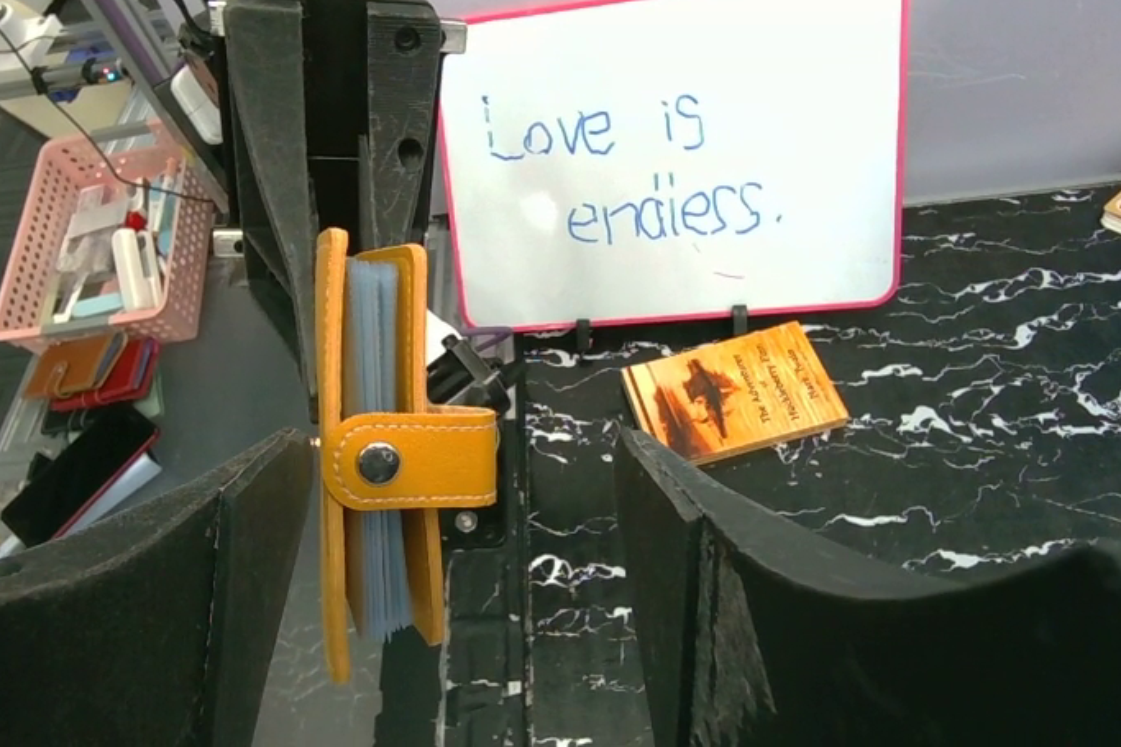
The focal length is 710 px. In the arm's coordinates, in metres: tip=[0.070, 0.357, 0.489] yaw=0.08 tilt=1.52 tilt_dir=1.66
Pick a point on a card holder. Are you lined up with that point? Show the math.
Card holder: at (409, 455)
Where the gripper would land if lowered vertically: (469, 472)
Offset right in the picture ~ -0.013 m
Offset up in the picture ~ 0.003 m
Picture right, in the arm's axes = (cos(yaw), sin(yaw)) = (cos(0.08), sin(0.08)) = (0.997, 0.080)
Picture up, in the arm's axes = (-sin(yaw), cos(yaw)) = (-0.080, 0.997)
Move = offset right * picture right + offset up * picture up = -0.013 * (0.997, 0.080) + 0.003 * (-0.080, 0.997) = (-0.013, 0.002) m
Goal = tip + move = (0.070, 0.357) + (-0.013, 0.002) = (0.057, 0.359) m
Length of the move = sqrt((-0.013)**2 + 0.002**2) = 0.013 m
Lined up (within 0.02 m)? 0.013 < 0.02, so yes
